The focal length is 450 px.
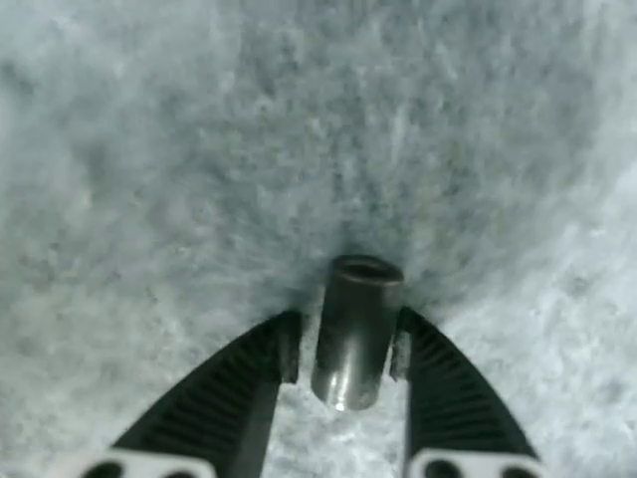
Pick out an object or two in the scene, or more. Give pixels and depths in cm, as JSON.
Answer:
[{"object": "dark sleeve", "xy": [353, 334], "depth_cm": 9.8}]

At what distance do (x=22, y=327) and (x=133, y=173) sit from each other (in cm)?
4.7

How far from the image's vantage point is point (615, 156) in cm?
10.9

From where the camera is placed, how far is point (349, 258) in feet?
0.35

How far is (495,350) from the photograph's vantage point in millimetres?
123

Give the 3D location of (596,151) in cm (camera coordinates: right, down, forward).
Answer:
(6.4, -2.1, 10.9)

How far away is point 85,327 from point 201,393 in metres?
0.04

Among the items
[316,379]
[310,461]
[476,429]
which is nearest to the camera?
[476,429]

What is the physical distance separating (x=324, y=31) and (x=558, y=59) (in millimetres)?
53

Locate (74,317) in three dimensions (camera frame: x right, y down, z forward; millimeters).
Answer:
(-61, 19, 108)

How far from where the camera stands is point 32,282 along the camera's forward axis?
104 millimetres

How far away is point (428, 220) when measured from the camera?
109 millimetres

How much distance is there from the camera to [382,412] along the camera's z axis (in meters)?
0.13

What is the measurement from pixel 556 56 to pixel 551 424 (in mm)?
102

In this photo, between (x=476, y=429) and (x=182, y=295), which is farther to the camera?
(x=182, y=295)

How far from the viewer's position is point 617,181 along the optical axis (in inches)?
4.39

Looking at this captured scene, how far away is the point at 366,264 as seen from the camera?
0.10 meters
